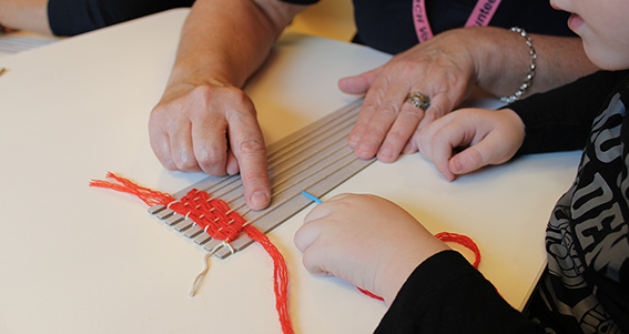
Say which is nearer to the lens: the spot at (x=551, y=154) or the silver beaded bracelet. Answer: The spot at (x=551, y=154)
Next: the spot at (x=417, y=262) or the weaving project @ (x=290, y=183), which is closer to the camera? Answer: The spot at (x=417, y=262)
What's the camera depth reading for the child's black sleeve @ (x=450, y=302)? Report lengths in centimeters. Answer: 38.1 centimeters
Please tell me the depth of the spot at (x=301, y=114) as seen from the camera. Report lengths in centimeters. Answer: 60.1 centimeters
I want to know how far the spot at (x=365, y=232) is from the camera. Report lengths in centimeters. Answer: 42.3 centimeters
